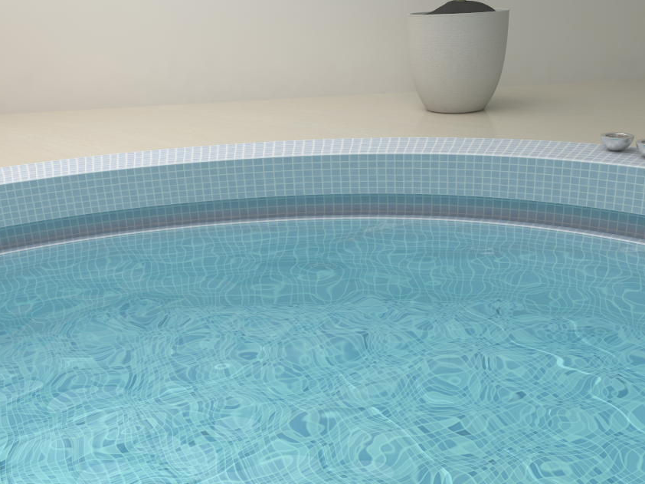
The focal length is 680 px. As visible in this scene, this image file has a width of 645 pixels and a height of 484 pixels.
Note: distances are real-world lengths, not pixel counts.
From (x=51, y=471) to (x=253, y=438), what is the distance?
0.51 meters

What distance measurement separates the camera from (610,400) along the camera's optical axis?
1.88m

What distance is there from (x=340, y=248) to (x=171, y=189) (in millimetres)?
908

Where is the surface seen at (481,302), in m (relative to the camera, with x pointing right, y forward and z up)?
(0.57, 2.48, -0.22)

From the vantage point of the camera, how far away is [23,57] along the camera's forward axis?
5.36 meters

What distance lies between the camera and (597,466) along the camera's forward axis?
64.4 inches

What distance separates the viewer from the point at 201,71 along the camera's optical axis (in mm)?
5473

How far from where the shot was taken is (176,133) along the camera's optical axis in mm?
4404

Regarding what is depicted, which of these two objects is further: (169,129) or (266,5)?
(266,5)

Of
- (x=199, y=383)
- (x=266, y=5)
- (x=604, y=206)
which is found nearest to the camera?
(x=199, y=383)

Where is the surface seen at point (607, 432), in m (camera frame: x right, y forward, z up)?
(0.73, 1.76, -0.48)

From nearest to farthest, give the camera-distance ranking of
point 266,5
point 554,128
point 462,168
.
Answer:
1. point 462,168
2. point 554,128
3. point 266,5

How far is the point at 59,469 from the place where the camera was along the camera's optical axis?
1685 millimetres

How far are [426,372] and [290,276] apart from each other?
880mm

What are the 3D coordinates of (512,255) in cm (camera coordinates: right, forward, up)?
(80, 289, -5)

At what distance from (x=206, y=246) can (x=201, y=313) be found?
703 mm

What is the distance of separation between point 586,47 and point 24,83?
15.0 ft

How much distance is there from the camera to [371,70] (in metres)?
5.54

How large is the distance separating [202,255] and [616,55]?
13.8ft

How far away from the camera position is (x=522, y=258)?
2.85 m

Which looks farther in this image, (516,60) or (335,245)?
(516,60)

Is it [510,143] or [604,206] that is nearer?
[604,206]

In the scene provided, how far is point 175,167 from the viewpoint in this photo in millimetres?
3276
